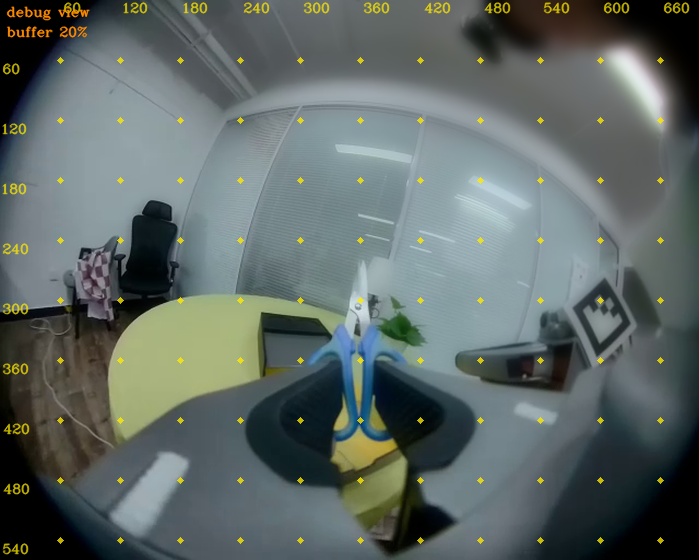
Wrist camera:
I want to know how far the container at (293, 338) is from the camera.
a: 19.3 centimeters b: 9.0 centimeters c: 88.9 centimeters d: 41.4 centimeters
d
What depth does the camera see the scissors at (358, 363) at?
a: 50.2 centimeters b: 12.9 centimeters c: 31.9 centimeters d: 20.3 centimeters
a
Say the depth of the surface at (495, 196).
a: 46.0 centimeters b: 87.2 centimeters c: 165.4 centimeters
b
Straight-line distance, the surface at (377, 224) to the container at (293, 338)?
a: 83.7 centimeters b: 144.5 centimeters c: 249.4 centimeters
a
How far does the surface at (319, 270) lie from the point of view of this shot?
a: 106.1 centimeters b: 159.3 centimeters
a
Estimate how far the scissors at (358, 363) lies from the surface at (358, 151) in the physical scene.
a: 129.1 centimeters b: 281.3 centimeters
a
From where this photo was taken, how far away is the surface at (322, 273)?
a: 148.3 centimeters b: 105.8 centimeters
b
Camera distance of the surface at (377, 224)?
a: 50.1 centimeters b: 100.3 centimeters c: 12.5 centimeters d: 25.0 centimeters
b
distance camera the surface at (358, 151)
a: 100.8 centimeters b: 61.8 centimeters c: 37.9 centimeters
a
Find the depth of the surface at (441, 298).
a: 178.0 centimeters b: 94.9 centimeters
b
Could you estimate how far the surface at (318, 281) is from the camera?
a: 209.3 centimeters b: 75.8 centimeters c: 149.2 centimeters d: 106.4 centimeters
d
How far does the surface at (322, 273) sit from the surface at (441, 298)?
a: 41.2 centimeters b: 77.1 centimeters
b
